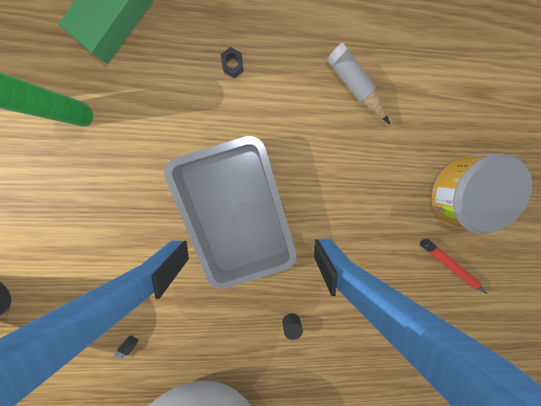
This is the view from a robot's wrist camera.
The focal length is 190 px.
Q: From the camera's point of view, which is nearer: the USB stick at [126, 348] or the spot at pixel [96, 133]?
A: In this photo, of the USB stick at [126, 348] and the spot at pixel [96, 133], the one closer to the camera is the spot at pixel [96, 133].
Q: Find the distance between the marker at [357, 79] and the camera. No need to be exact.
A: The marker at [357, 79] lies at roughly 7 inches from the camera.
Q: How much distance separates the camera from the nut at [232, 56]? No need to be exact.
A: The distance from the camera to the nut at [232, 56] is 7 inches.
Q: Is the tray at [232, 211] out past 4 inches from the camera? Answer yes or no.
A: yes
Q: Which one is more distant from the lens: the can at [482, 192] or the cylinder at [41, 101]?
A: Of the can at [482, 192] and the cylinder at [41, 101], the one sitting further away is the can.
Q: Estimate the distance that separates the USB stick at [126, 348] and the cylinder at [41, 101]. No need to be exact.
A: distance from the USB stick at [126, 348] to the cylinder at [41, 101] is roughly 10 inches
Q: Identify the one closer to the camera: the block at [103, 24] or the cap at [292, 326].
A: Of the cap at [292, 326] and the block at [103, 24], the one nearer the lens is the block.
